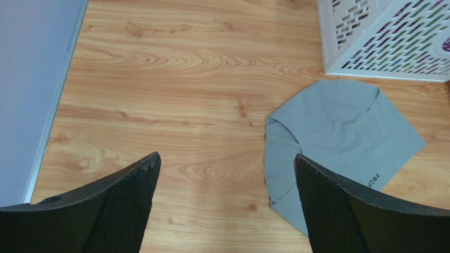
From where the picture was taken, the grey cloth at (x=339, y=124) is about 42.2 cm away.
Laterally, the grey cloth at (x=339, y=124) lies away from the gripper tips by 20.6 cm to the right.
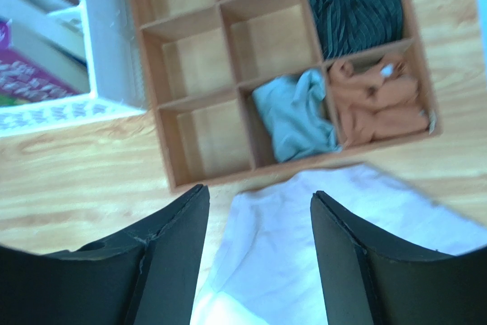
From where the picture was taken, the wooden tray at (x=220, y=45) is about 33.1 cm away.
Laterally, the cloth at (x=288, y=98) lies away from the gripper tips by 2.8 cm to the right.
